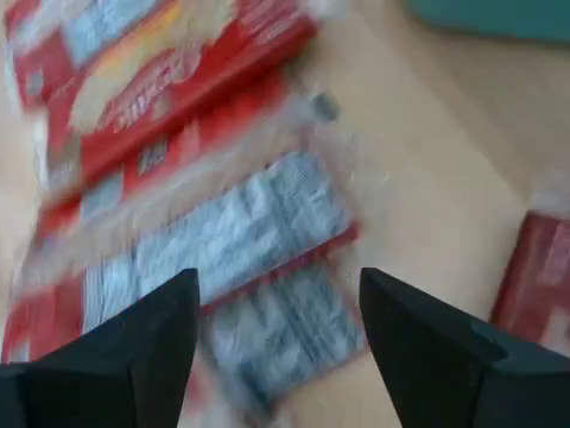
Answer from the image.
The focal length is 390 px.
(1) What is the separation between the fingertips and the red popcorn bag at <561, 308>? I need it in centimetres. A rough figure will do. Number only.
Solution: 8
